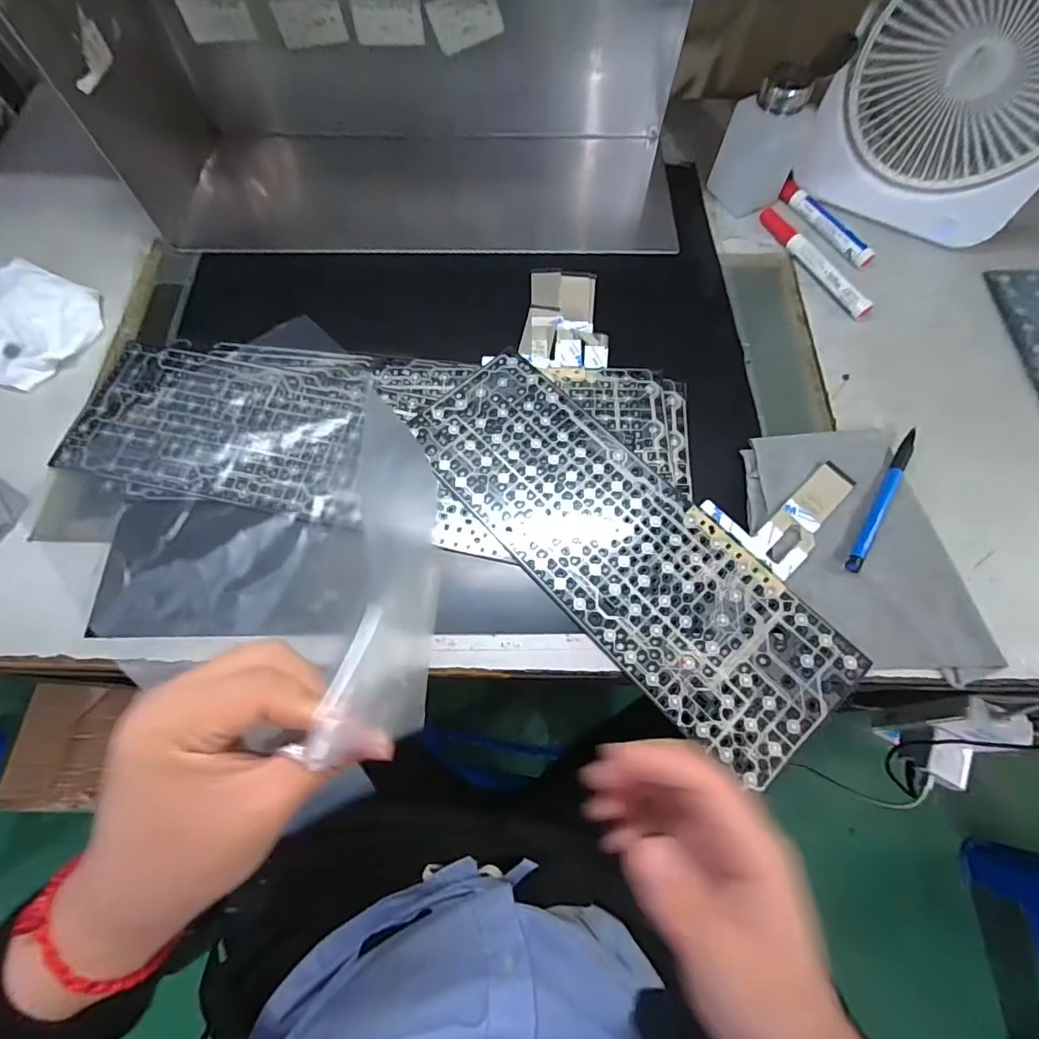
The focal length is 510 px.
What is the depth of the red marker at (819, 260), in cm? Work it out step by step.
Edges: (761, 210), (867, 316)
Actual size across the line of sight: about 13.7 cm
Size in pixels = sqrt((867 - 761)^2 + (316 - 210)^2) = 150 px
Distance = focal length * actual size / size in pixels = 510 * 13.7 / 150 = 46.6 cm
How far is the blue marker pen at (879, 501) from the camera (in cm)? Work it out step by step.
Edges: (915, 428), (849, 572)
Actual size across the line of sight: about 11.4 cm
Size in pixels = sqrt((915 - 849)^2 + (572 - 428)^2) = 158 px
Distance = focal length * actual size / size in pixels = 510 * 11.4 / 158 = 36.8 cm
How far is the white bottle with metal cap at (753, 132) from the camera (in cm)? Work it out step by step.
Edges: (795, 65), (730, 215)
Actual size across the line of sight: about 14.7 cm
Size in pixels = sqrt((795 - 730)^2 + (215 - 65)^2) = 163 px
Distance = focal length * actual size / size in pixels = 510 * 14.7 / 163 = 46.0 cm
